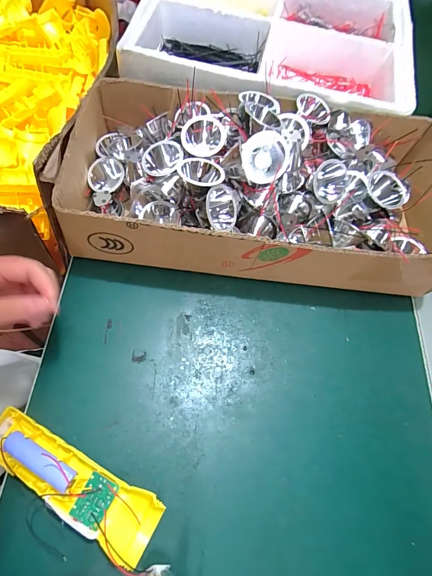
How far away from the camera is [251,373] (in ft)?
1.101

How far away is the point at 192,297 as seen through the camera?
0.367m

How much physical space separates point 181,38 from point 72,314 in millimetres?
472

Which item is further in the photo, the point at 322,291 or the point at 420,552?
the point at 322,291

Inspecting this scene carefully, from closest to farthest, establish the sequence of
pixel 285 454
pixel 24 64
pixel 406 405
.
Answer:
pixel 285 454
pixel 406 405
pixel 24 64

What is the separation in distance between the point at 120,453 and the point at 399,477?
10.11 inches

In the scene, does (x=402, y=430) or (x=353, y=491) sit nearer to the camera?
(x=353, y=491)

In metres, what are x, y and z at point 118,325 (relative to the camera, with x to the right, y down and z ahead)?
(-0.106, 0.044, 0.334)

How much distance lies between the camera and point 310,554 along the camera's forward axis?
0.270 metres

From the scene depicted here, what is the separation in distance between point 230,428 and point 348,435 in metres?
0.115

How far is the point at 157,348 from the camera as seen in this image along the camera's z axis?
0.330m

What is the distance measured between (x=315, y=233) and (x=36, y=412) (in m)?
0.332

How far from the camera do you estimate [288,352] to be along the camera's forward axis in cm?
35.4

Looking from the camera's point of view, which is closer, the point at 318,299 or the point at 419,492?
the point at 419,492

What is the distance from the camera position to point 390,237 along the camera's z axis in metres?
0.373

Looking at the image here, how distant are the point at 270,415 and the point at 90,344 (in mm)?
197

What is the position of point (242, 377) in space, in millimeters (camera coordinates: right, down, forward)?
(25, 96, 332)

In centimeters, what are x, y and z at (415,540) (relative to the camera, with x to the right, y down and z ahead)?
(16.9, 22.0, 28.3)

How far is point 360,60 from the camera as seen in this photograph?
1.772ft

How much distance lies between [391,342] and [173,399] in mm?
248

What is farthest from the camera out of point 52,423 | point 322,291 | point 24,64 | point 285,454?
point 24,64

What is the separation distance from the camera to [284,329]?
366mm

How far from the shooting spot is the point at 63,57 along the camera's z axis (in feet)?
1.865
